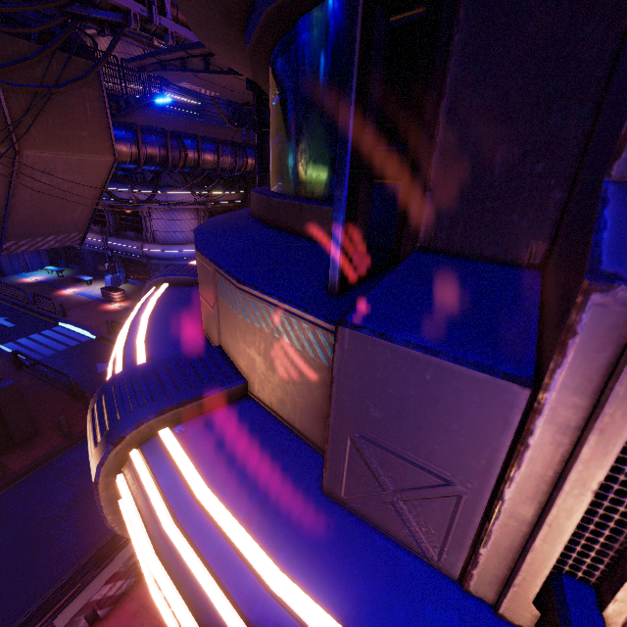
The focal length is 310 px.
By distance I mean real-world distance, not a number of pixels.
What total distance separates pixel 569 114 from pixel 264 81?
3208 millimetres

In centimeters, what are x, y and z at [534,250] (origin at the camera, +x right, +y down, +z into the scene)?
(75, -21, 106)

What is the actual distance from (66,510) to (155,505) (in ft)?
44.6

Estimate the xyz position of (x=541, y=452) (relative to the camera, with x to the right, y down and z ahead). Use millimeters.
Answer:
(520, 317, 716)

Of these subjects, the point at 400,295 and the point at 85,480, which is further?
the point at 85,480

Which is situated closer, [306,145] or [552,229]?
[552,229]

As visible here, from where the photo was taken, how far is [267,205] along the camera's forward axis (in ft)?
7.54

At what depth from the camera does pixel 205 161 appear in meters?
17.2

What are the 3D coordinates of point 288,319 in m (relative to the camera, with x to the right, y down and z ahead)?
(-0.11, 0.03, 1.34)

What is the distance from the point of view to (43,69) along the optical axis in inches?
348

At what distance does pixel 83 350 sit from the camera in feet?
65.5

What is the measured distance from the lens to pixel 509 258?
111 cm

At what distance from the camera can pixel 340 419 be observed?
1.07 m

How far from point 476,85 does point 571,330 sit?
2.88 ft

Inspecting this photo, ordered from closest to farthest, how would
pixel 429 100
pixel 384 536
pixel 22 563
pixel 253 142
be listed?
pixel 384 536
pixel 429 100
pixel 22 563
pixel 253 142

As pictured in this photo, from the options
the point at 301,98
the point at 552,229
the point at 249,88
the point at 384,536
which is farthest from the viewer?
the point at 249,88

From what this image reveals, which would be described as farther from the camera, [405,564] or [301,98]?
[301,98]

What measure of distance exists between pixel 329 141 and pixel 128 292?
3220 cm

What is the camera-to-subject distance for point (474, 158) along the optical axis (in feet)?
3.55

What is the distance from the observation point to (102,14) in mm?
7379

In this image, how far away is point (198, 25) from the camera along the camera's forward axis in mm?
2729

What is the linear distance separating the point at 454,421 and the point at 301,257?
1.13m

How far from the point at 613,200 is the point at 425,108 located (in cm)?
88
